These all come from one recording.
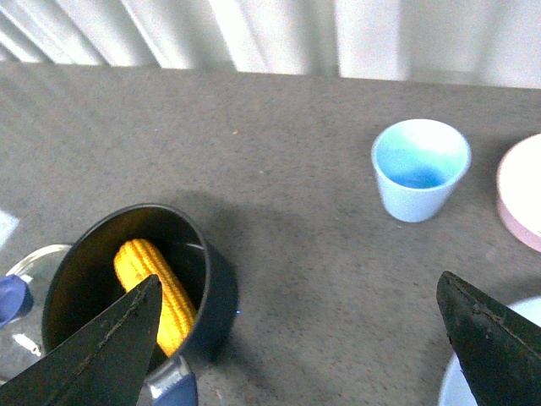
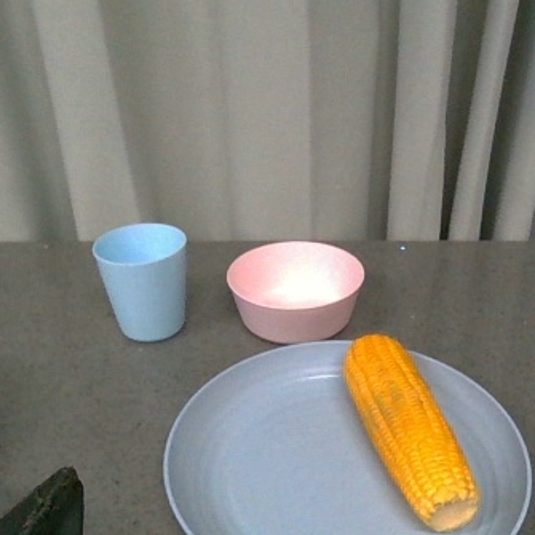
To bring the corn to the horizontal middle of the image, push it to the left.
